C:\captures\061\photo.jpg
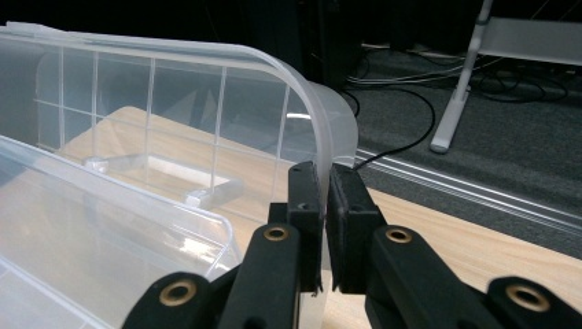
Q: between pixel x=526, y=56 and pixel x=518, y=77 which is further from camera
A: pixel x=518, y=77
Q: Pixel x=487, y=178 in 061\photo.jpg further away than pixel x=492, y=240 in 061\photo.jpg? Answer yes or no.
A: Yes
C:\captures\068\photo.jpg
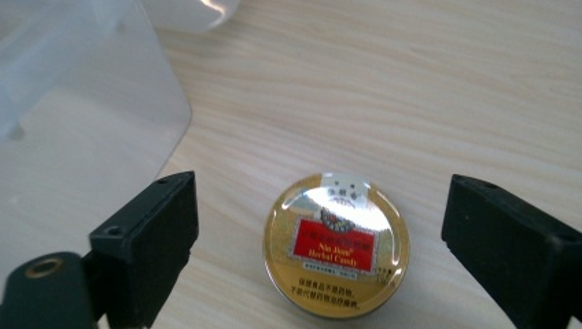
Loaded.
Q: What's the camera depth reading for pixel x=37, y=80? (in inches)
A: The camera is 9.2 in from pixel x=37, y=80.
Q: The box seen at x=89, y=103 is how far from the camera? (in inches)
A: It's roughly 8.7 in from the lens.
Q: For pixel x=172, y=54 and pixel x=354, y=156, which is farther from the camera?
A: Pixel x=172, y=54.
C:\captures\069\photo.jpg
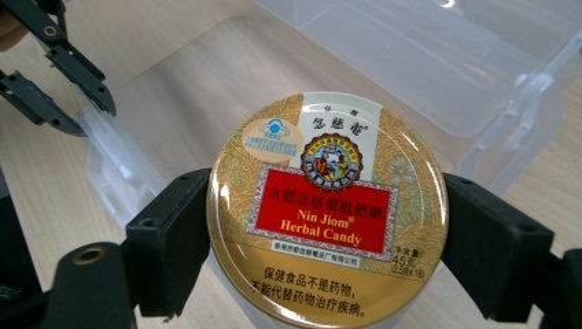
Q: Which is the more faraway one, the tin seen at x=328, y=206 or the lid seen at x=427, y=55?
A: I think the lid.
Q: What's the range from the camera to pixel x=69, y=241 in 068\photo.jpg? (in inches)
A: Roughly 6.7 in.
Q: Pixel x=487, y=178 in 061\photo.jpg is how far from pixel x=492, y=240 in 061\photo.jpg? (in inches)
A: Approximately 40.2 in.
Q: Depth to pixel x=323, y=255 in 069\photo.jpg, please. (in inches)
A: About 3.0 in.
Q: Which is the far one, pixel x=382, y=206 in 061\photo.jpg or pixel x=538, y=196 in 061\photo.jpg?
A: Pixel x=538, y=196 in 061\photo.jpg, by depth.
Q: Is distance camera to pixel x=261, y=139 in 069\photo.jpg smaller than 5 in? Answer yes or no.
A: Yes
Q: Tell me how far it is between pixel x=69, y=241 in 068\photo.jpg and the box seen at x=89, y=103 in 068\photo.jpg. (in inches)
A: roughly 4.1 in
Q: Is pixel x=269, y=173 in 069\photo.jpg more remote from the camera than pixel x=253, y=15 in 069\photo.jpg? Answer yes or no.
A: No
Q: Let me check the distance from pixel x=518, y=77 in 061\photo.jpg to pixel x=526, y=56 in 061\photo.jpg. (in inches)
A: My estimate is 15.5 in.
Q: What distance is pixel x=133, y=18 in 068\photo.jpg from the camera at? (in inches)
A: It's 10.5 in away.
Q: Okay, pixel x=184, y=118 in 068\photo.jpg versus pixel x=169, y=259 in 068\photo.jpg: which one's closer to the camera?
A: Going with pixel x=169, y=259 in 068\photo.jpg.
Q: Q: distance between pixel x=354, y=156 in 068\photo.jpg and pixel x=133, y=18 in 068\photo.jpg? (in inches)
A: Roughly 9.2 in in a straight line.
